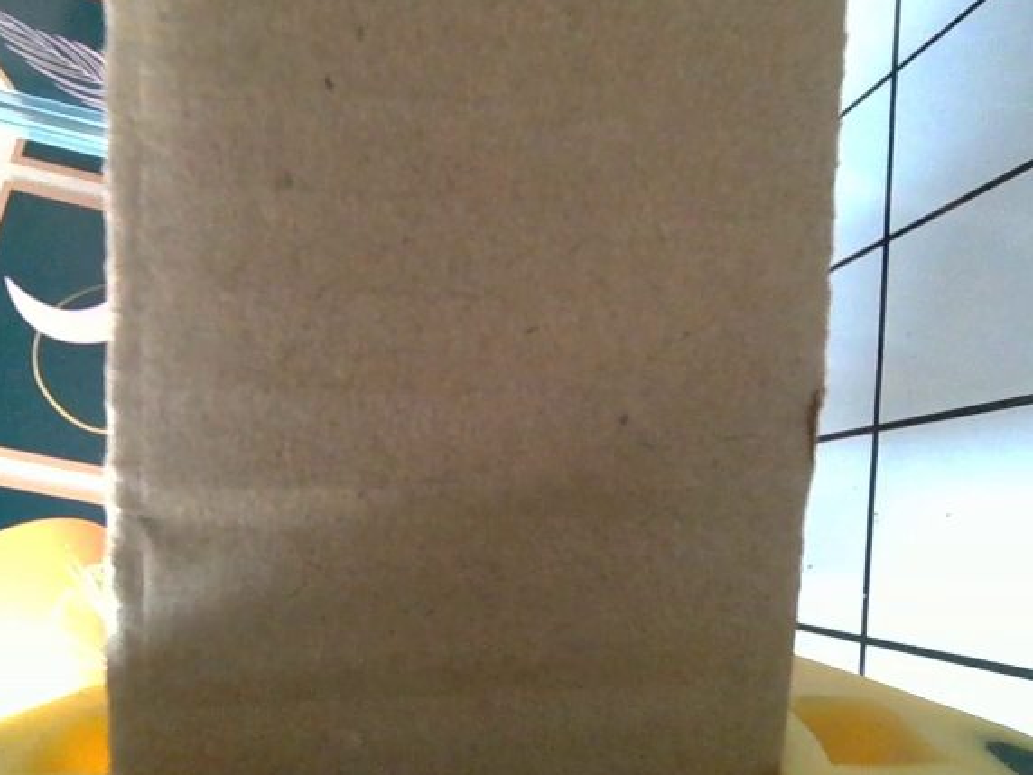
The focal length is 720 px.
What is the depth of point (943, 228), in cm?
32.9
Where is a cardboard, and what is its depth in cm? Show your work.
Position in the image: (468, 259)
Edges: (111, 399), (817, 399)
Size in pixels = 817 - 111 = 706 px
Actual size ≈ 5.2 cm
Distance = focal length × actual size / size in pixels = 720 × 5.2 / 706 = 5.3 cm
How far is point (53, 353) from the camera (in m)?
0.798
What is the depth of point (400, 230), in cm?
5.0
